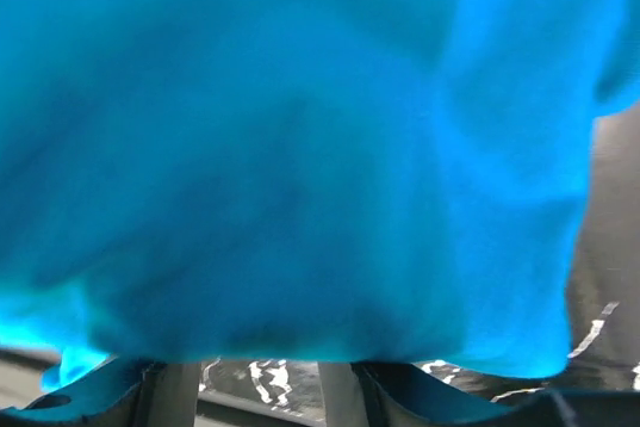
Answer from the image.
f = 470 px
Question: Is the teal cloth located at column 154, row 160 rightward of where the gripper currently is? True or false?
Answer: false

